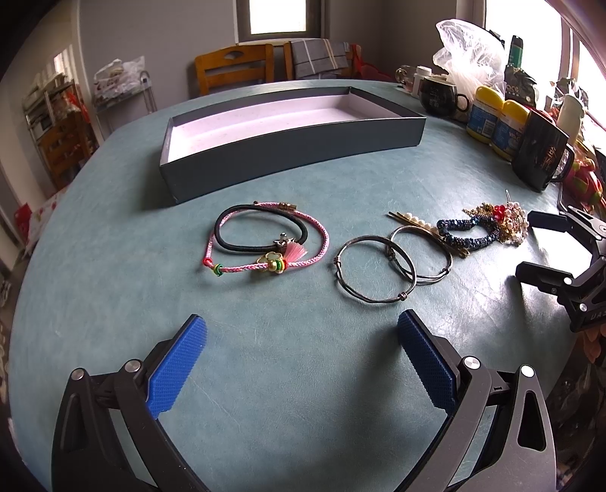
I want the one farther from the camera, the point at (315, 122) or the pearl hairpin at (417, 221). Reply in plain English. Answer: The point at (315, 122) is further.
Find the distance between the counter at (114, 284) and the pearl hairpin at (417, 221). Reply in plain English. Answer: The distance is about 231mm.
Distance, the point at (174, 84) to the point at (388, 92)? Reply in plain English. Answer: Just about 1142mm.
Which of the counter at (114, 284) and the point at (388, 92) is at the front, depth-wise? Reply in plain English. Answer: I'd say the counter at (114, 284).
I'm wondering how far the point at (177, 263) is from the point at (291, 98). Reply in plain English. Answer: Roughly 298mm in a straight line.
2000mm — is the point at (174, 84) closer than that to the camera? (Y/N) Answer: Y
Let me know the depth of the point at (177, 263). Reply in plain English. Answer: 141mm, roughly.
What's the distance from my viewpoint to the point at (339, 215)? Reply in plain English. Answer: The point at (339, 215) sits about 168mm away.
